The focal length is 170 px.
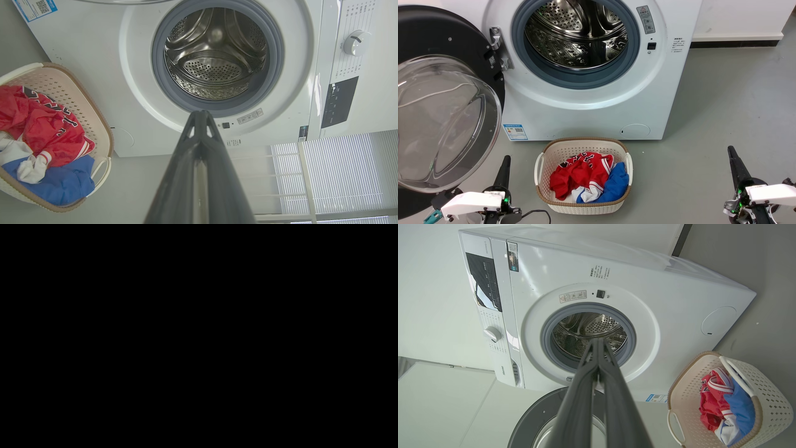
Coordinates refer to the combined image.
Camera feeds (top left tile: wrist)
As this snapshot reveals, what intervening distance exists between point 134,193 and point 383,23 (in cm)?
105.5

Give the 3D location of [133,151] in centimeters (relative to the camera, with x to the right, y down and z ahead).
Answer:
(-25.6, 15.5, 67.9)

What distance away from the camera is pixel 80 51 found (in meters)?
0.45

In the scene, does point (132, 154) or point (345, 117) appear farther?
point (132, 154)

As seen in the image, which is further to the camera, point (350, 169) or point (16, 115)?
point (350, 169)

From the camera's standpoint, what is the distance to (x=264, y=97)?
19.35 inches

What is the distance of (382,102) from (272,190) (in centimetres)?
146.7

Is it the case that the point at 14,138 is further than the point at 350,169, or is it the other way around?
the point at 350,169

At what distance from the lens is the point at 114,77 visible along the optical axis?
0.49 meters

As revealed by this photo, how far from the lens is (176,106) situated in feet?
1.79

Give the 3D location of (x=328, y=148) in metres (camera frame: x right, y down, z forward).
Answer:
(1.210, 0.347, 1.547)

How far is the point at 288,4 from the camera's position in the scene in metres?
0.35

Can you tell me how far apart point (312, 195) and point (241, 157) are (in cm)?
72.5

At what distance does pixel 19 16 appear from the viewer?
1.404ft

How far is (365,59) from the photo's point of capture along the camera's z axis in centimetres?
40.1

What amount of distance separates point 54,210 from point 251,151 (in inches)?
68.28

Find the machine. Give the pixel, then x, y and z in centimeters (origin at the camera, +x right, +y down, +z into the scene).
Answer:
(120, 71), at (-21.9, -11.1, 47.3)

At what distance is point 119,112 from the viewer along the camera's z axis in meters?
0.56
